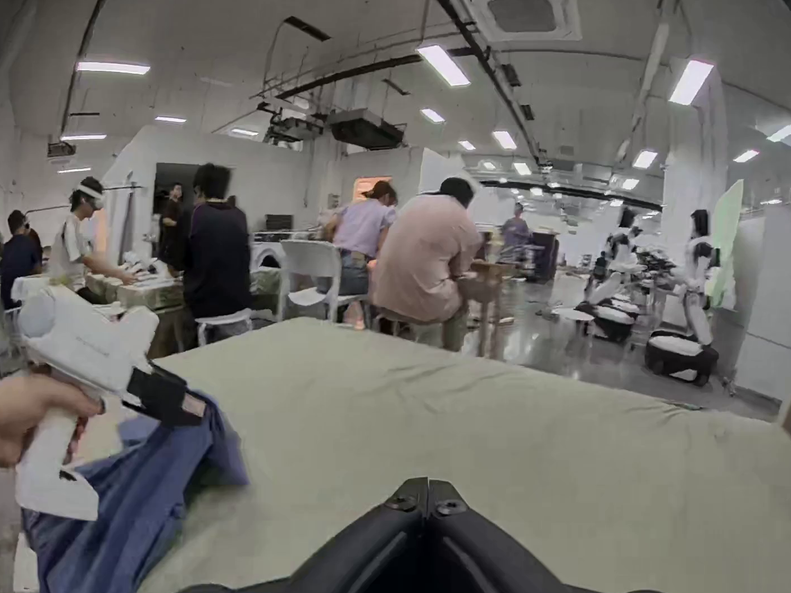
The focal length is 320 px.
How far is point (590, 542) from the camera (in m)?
0.359
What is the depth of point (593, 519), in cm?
40.2
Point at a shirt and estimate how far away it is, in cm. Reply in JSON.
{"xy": [432, 243], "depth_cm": 135.2}
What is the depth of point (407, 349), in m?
1.041
